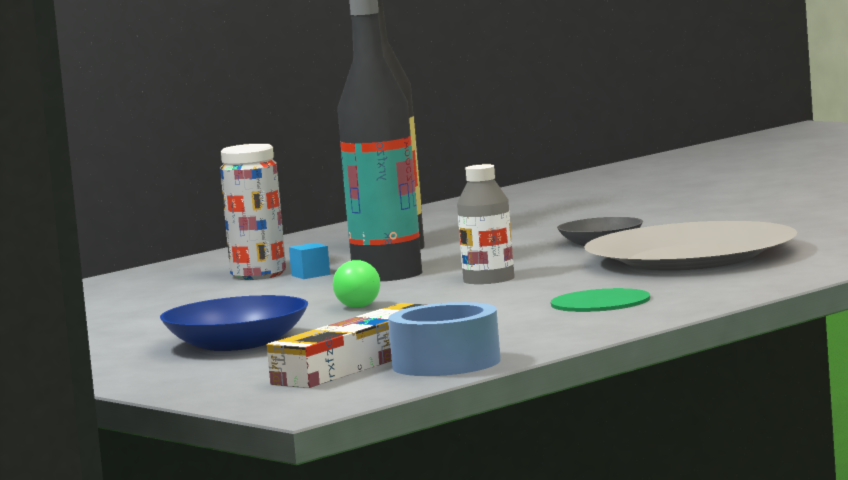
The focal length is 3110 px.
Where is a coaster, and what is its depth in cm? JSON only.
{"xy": [600, 300], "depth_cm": 309.1}
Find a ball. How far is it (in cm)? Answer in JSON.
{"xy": [356, 284], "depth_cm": 315.7}
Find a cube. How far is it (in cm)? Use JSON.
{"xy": [309, 260], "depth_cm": 338.0}
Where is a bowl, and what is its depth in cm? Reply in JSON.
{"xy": [596, 228], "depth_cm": 348.3}
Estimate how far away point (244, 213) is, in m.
3.385
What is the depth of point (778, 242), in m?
3.269
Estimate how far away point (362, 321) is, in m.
2.902
